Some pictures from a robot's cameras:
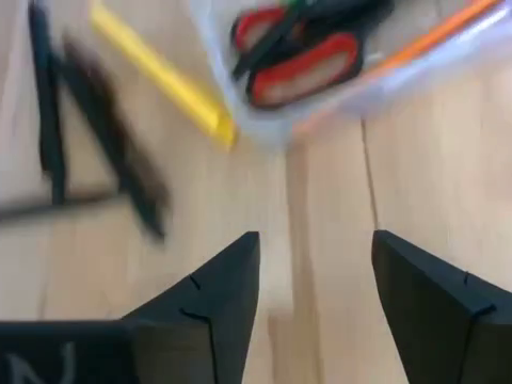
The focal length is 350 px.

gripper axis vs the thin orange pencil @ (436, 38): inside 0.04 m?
no

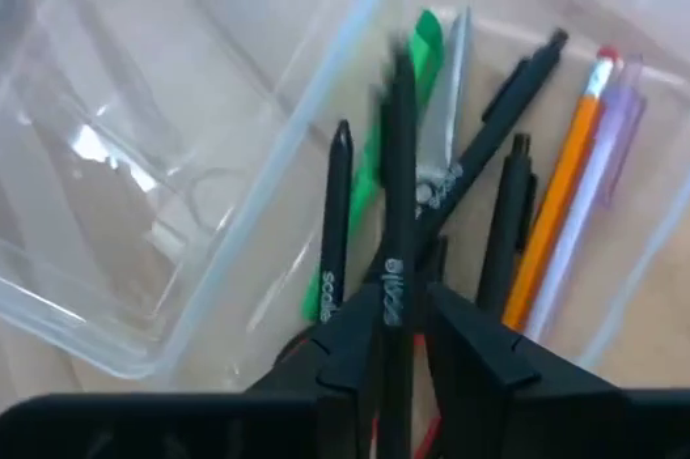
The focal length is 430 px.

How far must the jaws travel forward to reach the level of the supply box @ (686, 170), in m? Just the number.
0.046

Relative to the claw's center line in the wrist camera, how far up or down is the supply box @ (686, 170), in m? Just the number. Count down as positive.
-0.026

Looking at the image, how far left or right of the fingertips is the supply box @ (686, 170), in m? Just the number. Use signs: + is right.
0.097

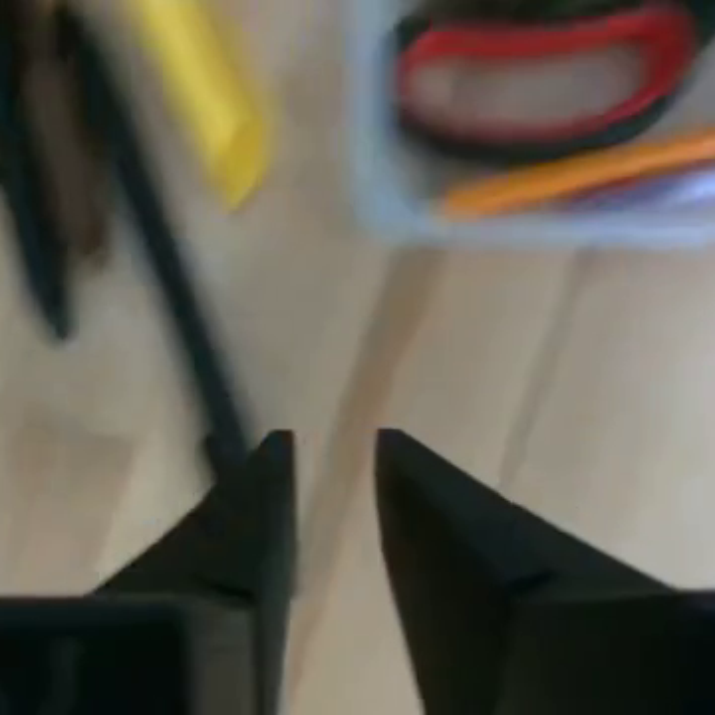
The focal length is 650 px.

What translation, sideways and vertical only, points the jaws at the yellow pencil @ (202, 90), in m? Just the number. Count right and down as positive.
(-0.029, -0.061)

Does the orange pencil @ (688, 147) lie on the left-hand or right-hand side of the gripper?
right

